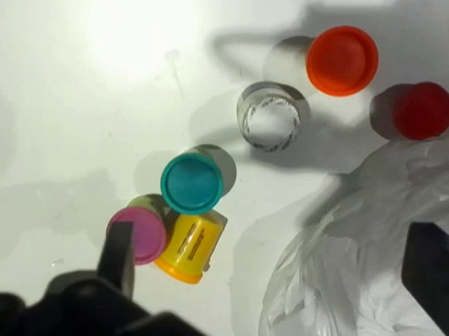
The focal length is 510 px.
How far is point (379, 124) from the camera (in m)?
0.435
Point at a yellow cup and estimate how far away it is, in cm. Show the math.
Position in the image: (196, 231)
Edge pixels: (170, 233), (211, 253)
Size in the image = √((211 − 170)² + (253 − 233)²) = 46 px
Actual size ≈ 4.0 cm
Distance from the camera = focal length × actual size / size in the image = 510 × 4.0 / 46 = 44.3 cm
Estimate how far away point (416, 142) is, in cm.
42.0
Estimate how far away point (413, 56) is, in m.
0.417
